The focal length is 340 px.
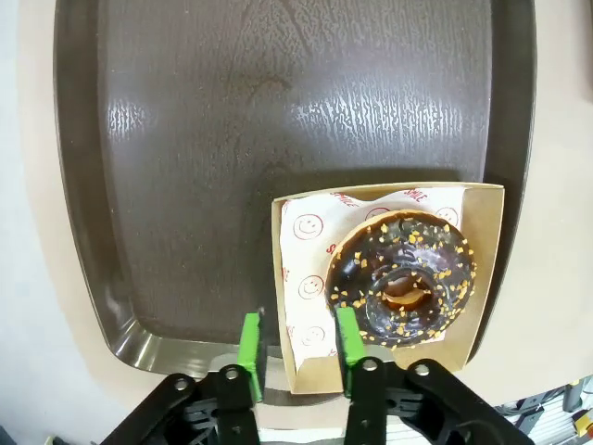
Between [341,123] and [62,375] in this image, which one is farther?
[62,375]

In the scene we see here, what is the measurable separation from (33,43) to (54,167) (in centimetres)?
9.8

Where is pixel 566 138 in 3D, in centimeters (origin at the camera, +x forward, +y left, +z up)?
(18.5, -20.1, 6.6)

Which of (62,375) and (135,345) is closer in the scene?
(135,345)

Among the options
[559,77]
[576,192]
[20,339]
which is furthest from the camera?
[20,339]

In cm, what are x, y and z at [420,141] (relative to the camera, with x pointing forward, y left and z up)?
(18.9, -7.5, 5.1)

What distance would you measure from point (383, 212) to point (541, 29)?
18.0cm

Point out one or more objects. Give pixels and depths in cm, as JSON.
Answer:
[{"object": "box wall", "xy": [296, 358], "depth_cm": 21.0}, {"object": "paper-lined box", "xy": [302, 279], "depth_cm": 18.9}]

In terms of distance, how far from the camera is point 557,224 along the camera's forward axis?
0.690 ft

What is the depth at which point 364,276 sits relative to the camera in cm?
18.0

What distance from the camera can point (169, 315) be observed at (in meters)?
0.240

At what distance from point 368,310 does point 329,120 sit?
112mm

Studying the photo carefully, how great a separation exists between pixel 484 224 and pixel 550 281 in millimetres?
130

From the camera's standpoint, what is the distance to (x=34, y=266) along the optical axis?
0.751 ft

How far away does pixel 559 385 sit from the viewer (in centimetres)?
28.9

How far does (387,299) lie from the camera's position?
7.59 inches

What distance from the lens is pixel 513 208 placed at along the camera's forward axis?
7.15 inches

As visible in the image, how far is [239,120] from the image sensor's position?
0.186 meters
